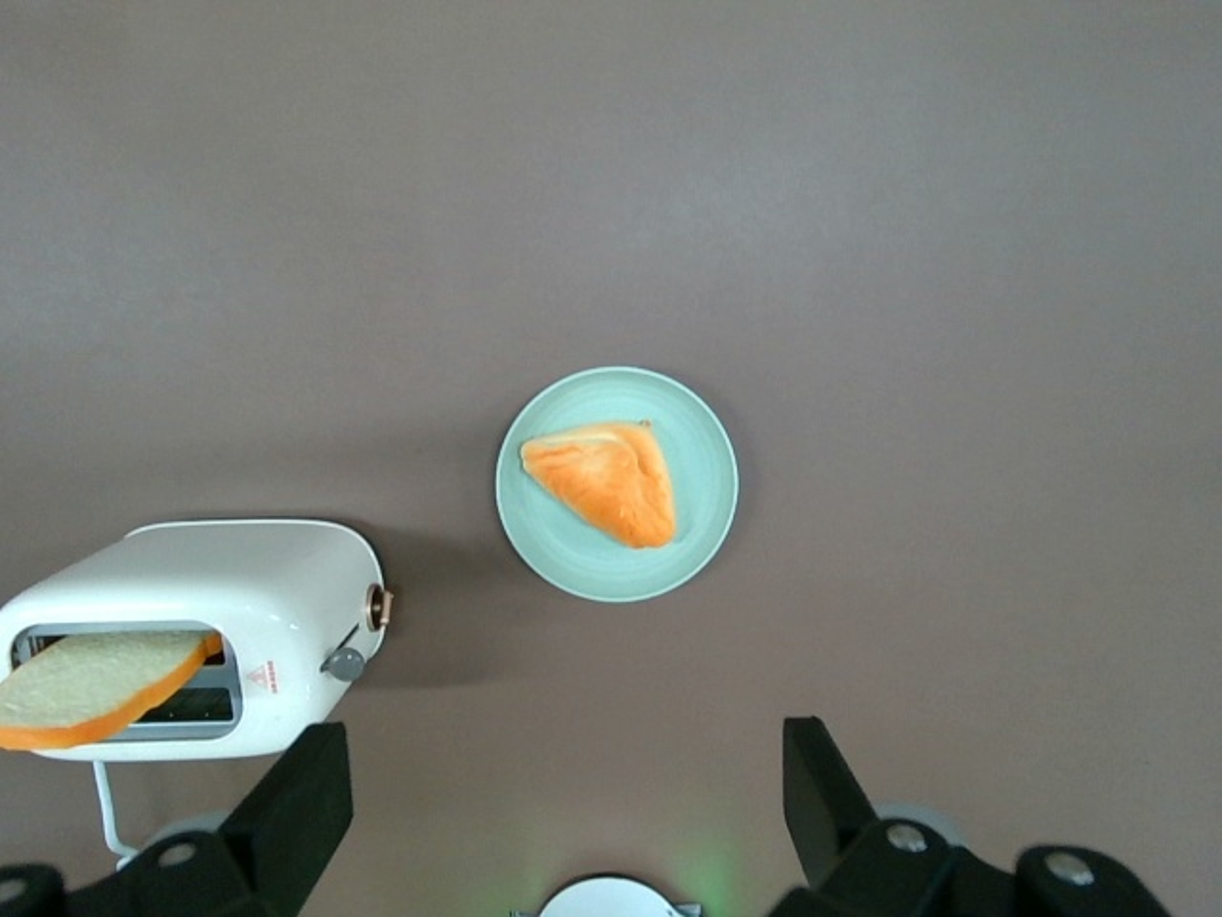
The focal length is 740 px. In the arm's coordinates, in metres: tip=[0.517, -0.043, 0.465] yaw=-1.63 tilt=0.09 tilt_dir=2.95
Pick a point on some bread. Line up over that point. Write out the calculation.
Bread: pixel (604, 469)
Spot straight below the gripper: (616, 405)
Error right in the picture: about -0.009 m
Error up in the picture: about -0.045 m
Picture right, in the arm's axes = (cos(yaw), sin(yaw)) = (cos(-1.63), sin(-1.63)) = (-0.059, -0.998)
Picture up, in the arm's axes = (-sin(yaw), cos(yaw)) = (0.998, -0.059)
Move = error right * picture right + error up * picture up = -0.009 * (-0.059, -0.998) + (-0.045) * (0.998, -0.059) = (-0.044, 0.012) m
New position = tip + move = (0.517, -0.043) + (-0.044, 0.012) = (0.473, -0.031) m
Length of the move = sqrt((-0.044)^2 + 0.012^2) = 0.046 m
Lined up before moving (within 0.02 m)? 0.046 >= 0.02, so no
